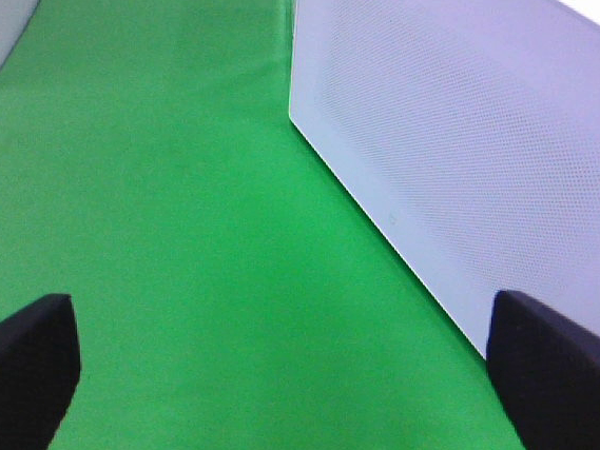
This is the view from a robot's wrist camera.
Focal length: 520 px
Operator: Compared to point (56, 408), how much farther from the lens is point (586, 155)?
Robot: Approx. 14.5 centimeters.
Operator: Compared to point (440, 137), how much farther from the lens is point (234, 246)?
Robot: Approx. 10.3 centimeters.
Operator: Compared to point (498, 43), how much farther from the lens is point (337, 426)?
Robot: Approx. 8.4 centimeters.
